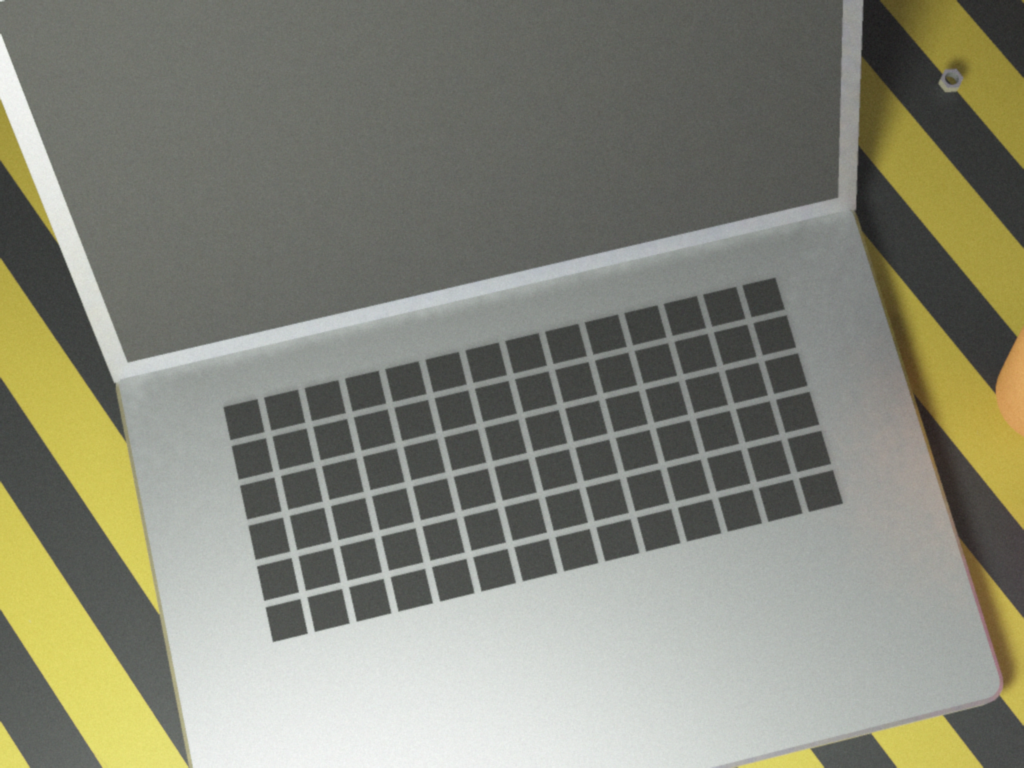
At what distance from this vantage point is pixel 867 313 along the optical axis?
0.865m

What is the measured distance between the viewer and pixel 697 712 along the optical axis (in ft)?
2.673

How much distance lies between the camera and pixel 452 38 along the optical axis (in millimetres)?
759

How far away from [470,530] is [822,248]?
0.213 metres

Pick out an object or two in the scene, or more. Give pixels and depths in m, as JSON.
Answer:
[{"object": "nut", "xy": [950, 74], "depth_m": 0.908}]

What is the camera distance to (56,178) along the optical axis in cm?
76.7

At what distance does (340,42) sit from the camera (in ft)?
2.457

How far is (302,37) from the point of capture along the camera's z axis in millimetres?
743

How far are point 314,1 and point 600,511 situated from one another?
0.262 m

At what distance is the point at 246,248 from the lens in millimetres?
816

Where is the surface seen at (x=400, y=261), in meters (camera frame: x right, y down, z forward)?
(-0.050, -0.055, 0.841)

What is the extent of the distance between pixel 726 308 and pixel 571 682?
18.8 cm

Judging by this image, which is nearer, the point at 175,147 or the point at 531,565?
the point at 175,147

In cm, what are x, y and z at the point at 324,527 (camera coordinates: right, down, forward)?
(-8.4, 6.5, 83.6)

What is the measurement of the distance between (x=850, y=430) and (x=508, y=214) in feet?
0.606

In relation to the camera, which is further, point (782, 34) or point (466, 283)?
point (466, 283)

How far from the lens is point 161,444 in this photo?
0.848m
